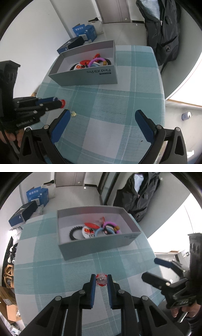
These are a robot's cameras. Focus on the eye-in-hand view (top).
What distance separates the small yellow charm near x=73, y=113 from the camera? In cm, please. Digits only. 17
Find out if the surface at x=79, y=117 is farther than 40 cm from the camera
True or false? False
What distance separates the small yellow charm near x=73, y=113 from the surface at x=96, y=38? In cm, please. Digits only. 145
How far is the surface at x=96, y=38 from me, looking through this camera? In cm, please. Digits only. 124
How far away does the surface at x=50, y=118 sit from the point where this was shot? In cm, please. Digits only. 18
